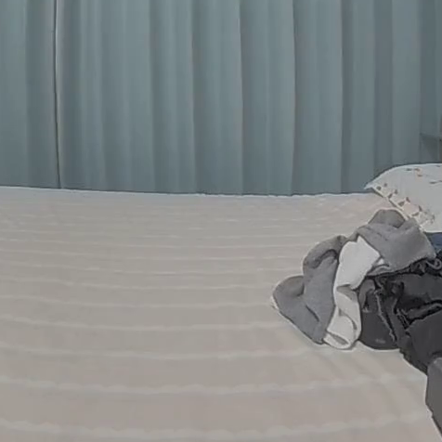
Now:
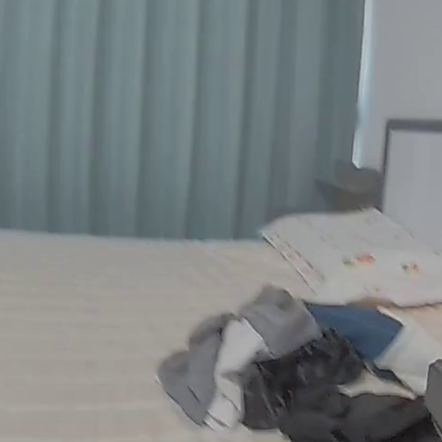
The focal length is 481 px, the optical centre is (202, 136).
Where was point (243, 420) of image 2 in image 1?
[362, 337]
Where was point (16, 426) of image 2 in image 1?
[136, 343]
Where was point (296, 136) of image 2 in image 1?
[399, 87]
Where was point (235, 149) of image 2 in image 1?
[338, 104]
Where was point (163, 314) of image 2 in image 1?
[276, 252]
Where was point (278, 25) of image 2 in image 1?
out of view
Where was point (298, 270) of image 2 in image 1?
[409, 213]
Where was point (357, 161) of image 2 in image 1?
out of view
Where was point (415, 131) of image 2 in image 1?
out of view
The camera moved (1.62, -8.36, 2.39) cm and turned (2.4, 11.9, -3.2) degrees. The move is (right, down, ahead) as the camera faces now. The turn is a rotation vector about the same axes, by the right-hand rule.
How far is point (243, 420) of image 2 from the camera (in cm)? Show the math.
Match in image 1: (362, 337)
Lens distortion: too large to triangulate
Depth ~ 60.4 cm
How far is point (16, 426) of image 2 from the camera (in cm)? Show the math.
Match in image 1: (136, 343)
Lens distortion: too large to triangulate
Depth ~ 54.8 cm
